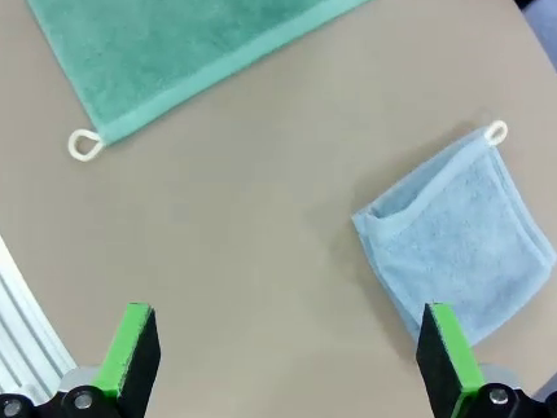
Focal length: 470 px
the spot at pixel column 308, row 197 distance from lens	41.9 centimeters
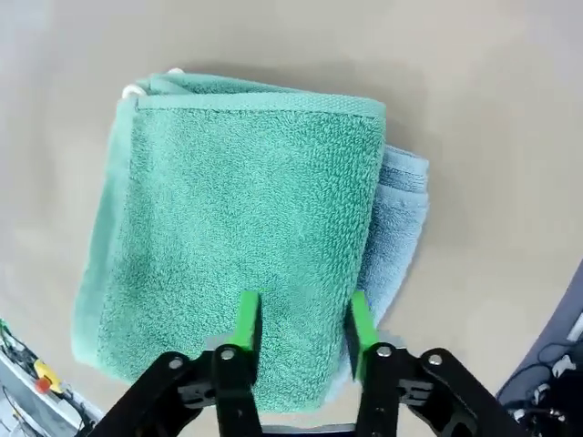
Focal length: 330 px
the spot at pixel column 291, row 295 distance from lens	15.6 centimeters
